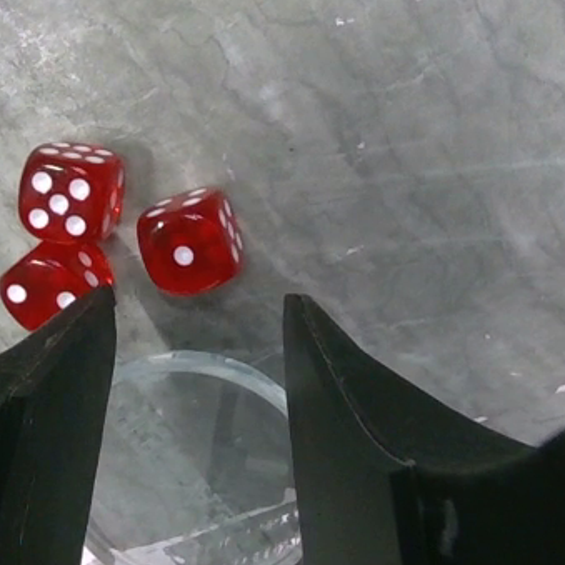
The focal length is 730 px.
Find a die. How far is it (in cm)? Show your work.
Position in the image: (187, 227)
Opposite edges: (142, 259), (237, 228)
Size in pixels = sqrt((237 - 142)^2 + (259 - 228)^2) = 100 px
Actual size: about 2.1 cm
Depth = focal length * actual size / size in pixels = 730 * 2.1 / 100 = 15.3 cm
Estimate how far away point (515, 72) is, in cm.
14.2
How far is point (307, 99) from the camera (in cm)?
14.8
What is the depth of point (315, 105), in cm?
14.8
